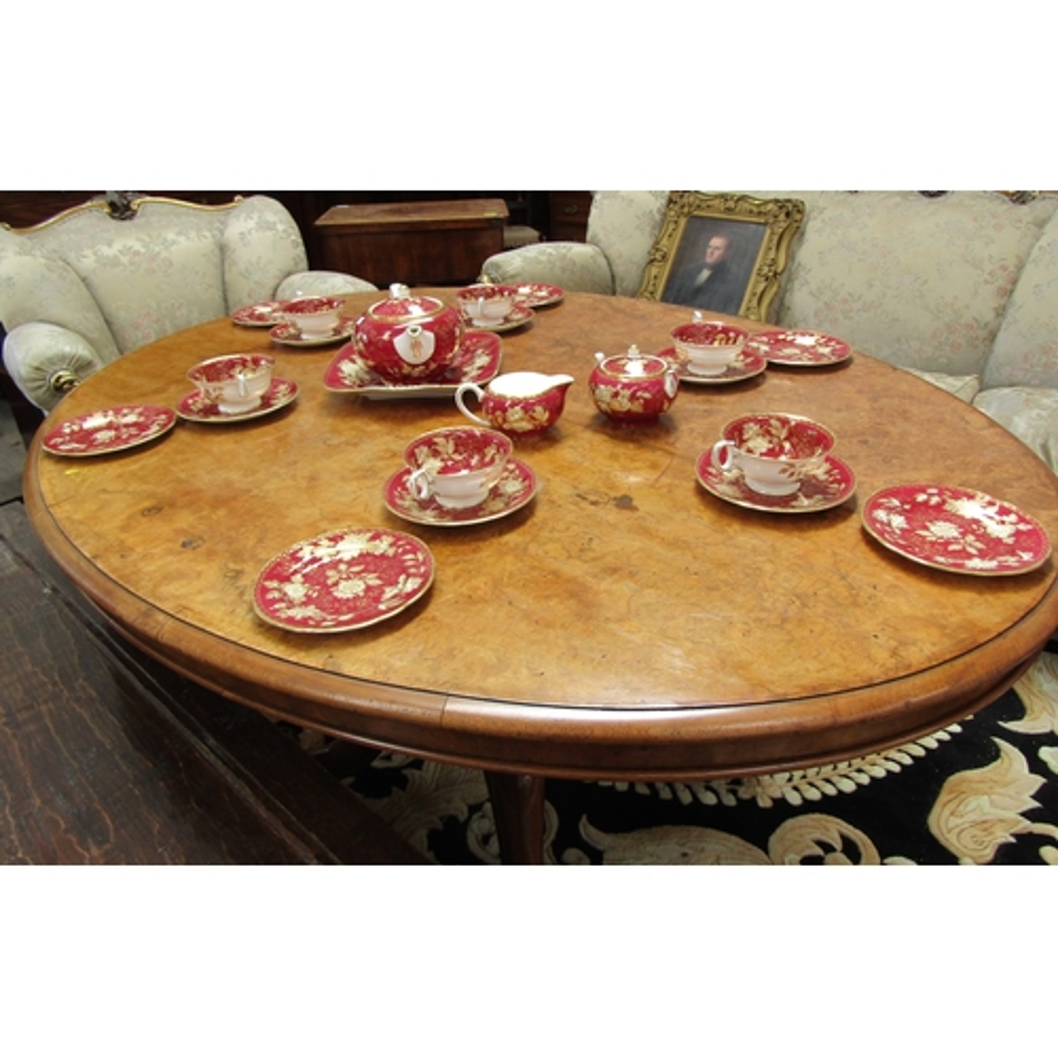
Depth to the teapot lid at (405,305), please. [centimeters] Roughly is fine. About 121 centimeters
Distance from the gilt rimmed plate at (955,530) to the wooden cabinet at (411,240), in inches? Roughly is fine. About 85 inches
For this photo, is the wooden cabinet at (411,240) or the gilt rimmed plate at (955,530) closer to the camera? The gilt rimmed plate
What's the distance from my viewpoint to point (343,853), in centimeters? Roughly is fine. About 93 centimeters
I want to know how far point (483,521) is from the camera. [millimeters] About 938 millimeters
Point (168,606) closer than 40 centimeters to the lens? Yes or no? No
